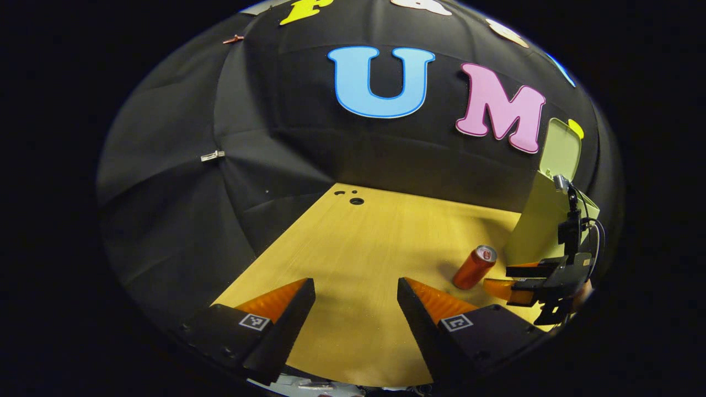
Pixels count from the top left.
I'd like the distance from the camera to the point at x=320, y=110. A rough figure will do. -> 53 centimetres
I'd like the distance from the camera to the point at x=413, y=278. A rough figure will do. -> 35 centimetres
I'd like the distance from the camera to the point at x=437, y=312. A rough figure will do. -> 9 centimetres
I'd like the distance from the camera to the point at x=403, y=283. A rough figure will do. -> 14 centimetres
